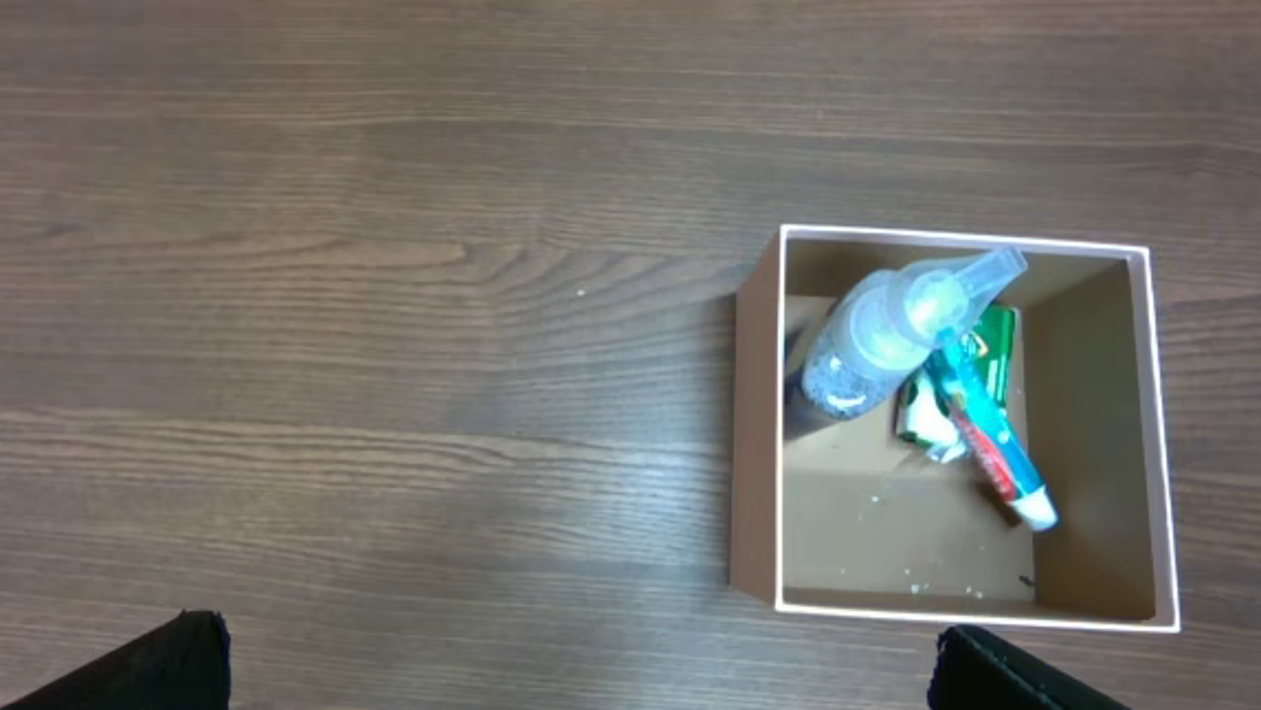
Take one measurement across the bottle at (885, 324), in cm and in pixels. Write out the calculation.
True size ≈ 4.4 cm
Opposite edges: (855, 288), (919, 364)
Apparent size = sqrt((919 - 855)^2 + (364 - 288)^2) = 99 px
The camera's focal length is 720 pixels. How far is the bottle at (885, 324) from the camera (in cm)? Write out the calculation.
Depth = focal length * true size / apparent size = 720 * 4.4 / 99 = 32.0 cm
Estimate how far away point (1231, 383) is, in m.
0.448
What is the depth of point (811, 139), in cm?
47.5
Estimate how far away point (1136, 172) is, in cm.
47.4
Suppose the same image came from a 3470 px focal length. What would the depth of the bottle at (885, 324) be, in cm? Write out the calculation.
Depth = focal length * true size / apparent size = 3470 * 4.4 / 99 = 154.2 cm
